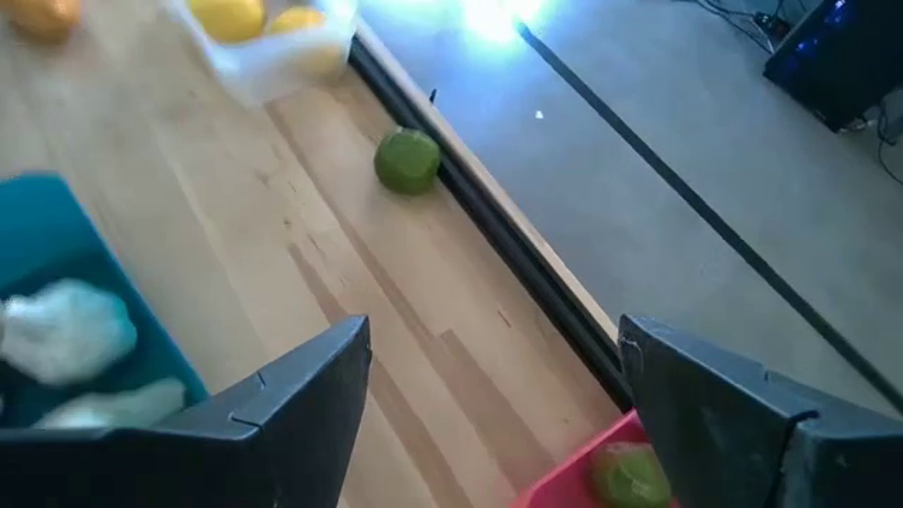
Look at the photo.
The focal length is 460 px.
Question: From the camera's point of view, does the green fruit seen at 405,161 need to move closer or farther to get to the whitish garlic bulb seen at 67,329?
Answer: closer

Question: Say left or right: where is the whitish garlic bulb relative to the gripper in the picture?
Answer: left

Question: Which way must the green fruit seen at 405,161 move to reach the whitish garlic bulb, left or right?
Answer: left

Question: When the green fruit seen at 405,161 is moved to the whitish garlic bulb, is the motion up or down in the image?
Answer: down

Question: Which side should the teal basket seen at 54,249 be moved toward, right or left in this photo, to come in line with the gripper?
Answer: right

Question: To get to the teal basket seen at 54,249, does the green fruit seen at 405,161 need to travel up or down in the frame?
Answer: down

